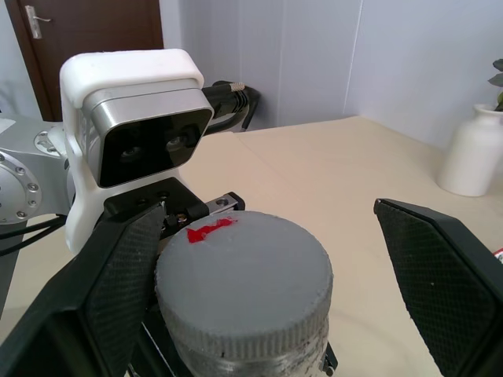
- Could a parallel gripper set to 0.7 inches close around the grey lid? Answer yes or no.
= no
